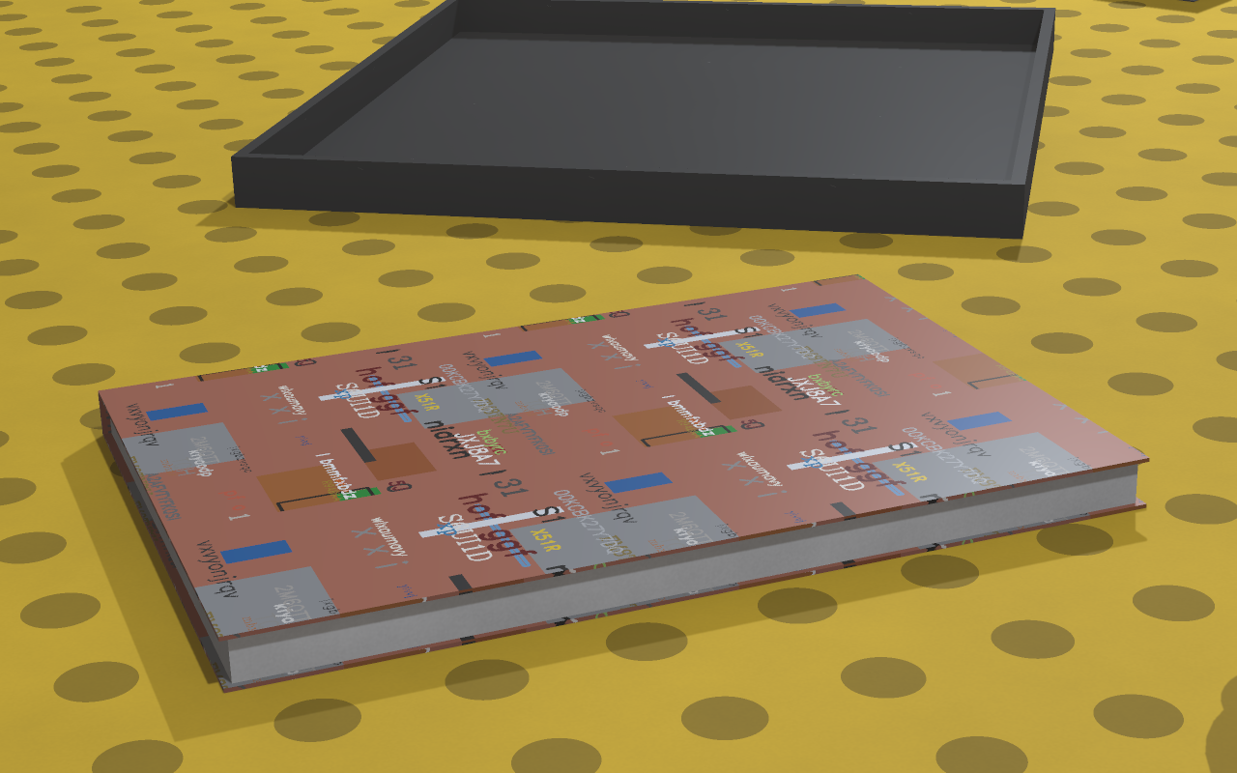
Q: Please report the distance between the lens and the tray at <678, 116>.
A: Approximately 85.6 centimetres.
Q: I'd like the distance from the camera to the book at <586, 472>.
A: Approximately 51.9 centimetres.
Q: depth from camera for pixel <754, 655>
A: Approximately 46.1 centimetres.
Q: Who is nearer to the camera, pixel <436, 547> or pixel <916, 391>?
A: Pixel <436, 547>.
Q: From the camera, how far is pixel <224, 187>?
A: Approximately 79.1 centimetres.
Q: What's the distance to pixel <686, 497> from the camera position?
A: Approximately 50.4 centimetres.
